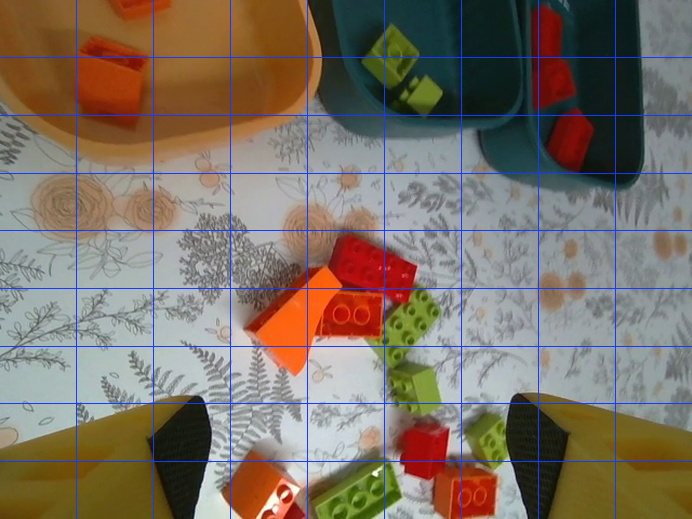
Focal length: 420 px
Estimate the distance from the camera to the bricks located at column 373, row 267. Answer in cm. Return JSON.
{"estimate_cm": 30.6}
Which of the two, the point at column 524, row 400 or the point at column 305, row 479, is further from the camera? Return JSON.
{"estimate": "point at column 305, row 479"}
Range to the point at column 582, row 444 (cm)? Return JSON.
{"estimate_cm": 6.6}
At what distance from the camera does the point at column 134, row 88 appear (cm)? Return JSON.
{"estimate_cm": 23.5}
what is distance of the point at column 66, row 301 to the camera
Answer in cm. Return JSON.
{"estimate_cm": 23.8}
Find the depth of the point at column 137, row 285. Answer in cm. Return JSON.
{"estimate_cm": 25.5}
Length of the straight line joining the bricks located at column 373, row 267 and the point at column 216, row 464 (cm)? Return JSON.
{"estimate_cm": 16.6}
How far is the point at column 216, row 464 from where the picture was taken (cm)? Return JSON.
{"estimate_cm": 26.7}
